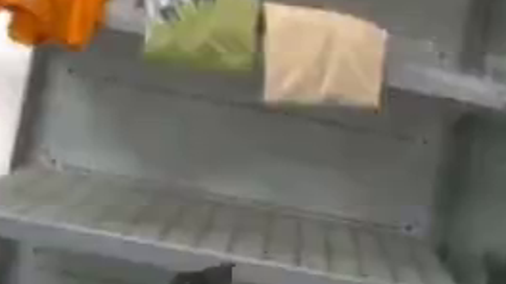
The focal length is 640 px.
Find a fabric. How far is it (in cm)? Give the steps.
Position in the image: (324, 48)
Opposite edges: (265, 53), (384, 57)
Span in the image = √((384 - 265)² + (57 - 53)²) = 119 px
Physical span ≈ 19.0 cm
Distance = focal length × physical span / span in the image = 640 × 19.0 / 119 = 102.2 cm
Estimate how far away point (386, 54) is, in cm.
103.7
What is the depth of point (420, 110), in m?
1.394
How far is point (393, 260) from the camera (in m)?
1.194
